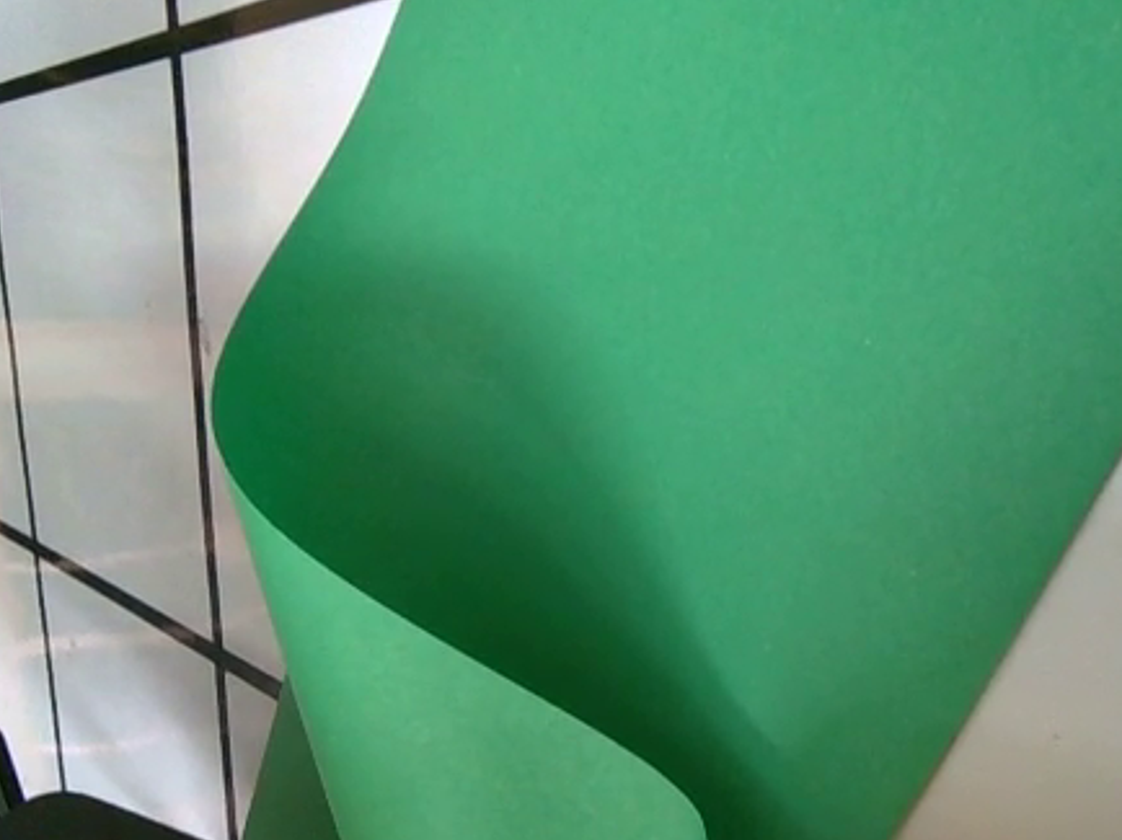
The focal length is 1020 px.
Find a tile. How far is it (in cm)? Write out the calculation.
Location: (84, 156)
Endpoints: (79, 86), (117, 581)
Size in the image = √((117 - 79)² + (581 - 86)²) = 496 px
Real size ≈ 9.4 cm
Depth = focal length × real size / size in the image = 1020 × 9.4 / 496 = 19.3 cm
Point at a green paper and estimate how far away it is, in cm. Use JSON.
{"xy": [719, 316], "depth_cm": 9.1}
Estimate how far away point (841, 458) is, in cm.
8.5
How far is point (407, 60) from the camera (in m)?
0.114
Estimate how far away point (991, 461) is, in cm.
7.8
